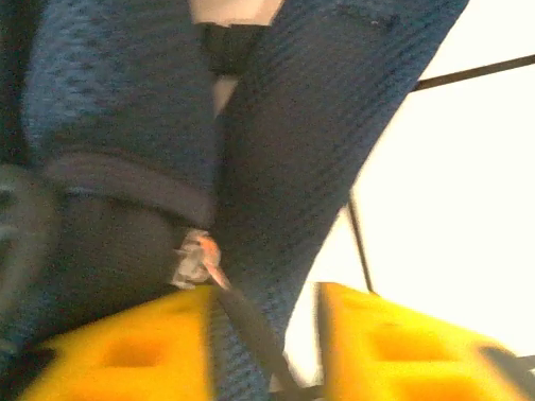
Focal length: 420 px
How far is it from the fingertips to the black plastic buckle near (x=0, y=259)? Around 2.2 inches to the black plastic buckle near (x=0, y=259).
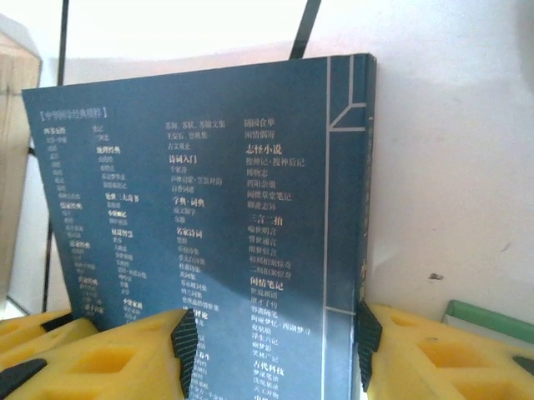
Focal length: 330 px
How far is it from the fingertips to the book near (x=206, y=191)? Around 1.7 inches to the book near (x=206, y=191).
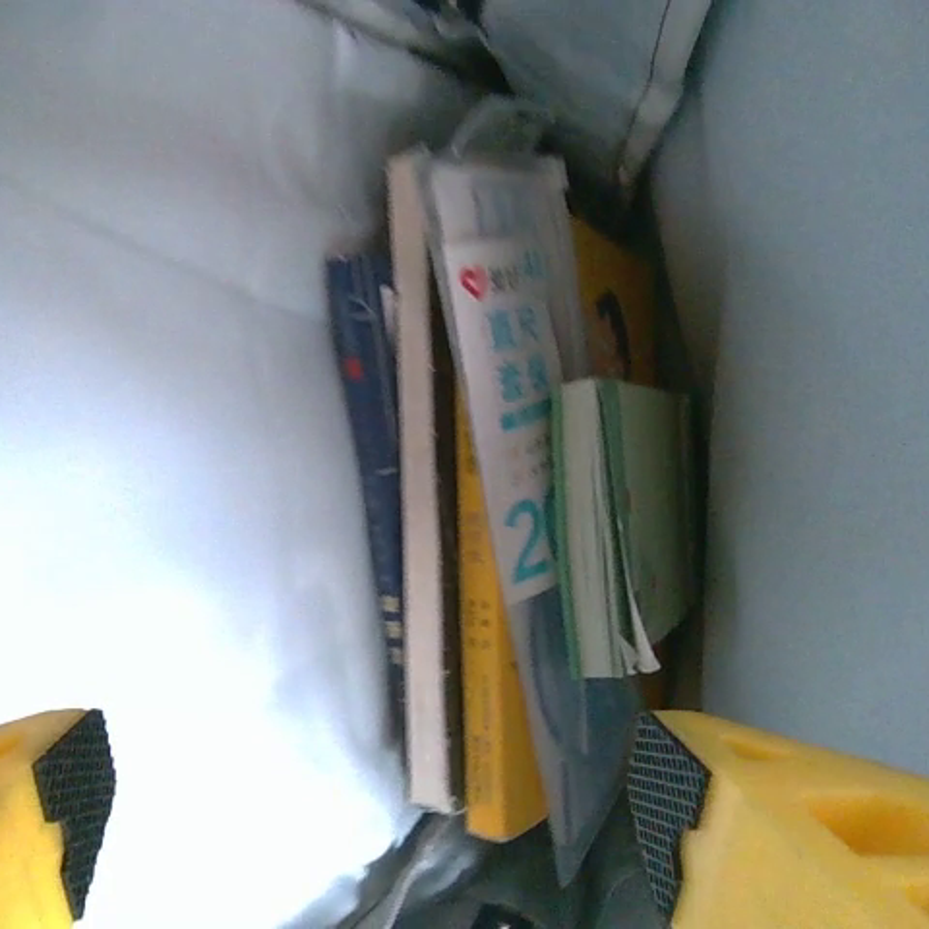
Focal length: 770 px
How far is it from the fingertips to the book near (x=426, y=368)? Around 6.2 inches to the book near (x=426, y=368).
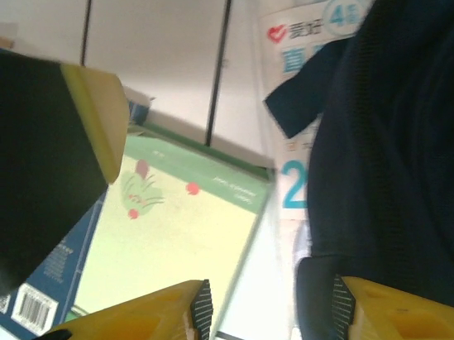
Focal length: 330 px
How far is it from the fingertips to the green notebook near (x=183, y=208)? Around 3.9 inches to the green notebook near (x=183, y=208).
